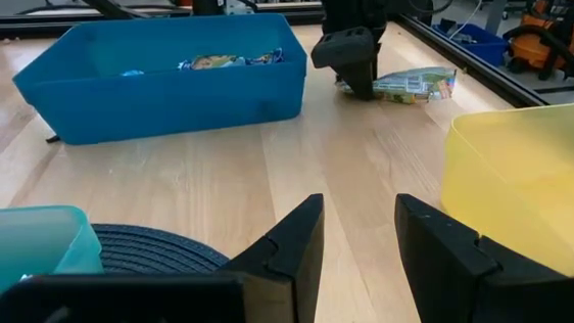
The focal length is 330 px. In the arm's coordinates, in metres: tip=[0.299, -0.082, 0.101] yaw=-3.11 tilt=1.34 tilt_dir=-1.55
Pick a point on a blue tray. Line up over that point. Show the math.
Blue tray: pixel (163, 93)
Spot straight below the gripper: below the picture
Gap right in the picture ≈ -0.158 m
Gap up in the picture ≈ 0.196 m
Picture right, in the arm's axes = (cos(yaw), sin(yaw)) = (cos(-3.11), sin(-3.11)) = (-1.000, -0.032)
Picture up, in the arm's axes = (-sin(yaw), cos(yaw)) = (0.032, -1.000)
Move = gap right × picture right + gap up × picture up = -0.158 × (-1.000, -0.032) + 0.196 × (0.032, -1.000) = (0.164, -0.191) m
New position = tip + move = (0.299, -0.082) + (0.164, -0.191) = (0.463, -0.273) m
Length of the move = √(0.164² + (-0.191)²) = 0.252 m
Lined up before moving (within 0.02 m)? 0.252 ≥ 0.02, so no
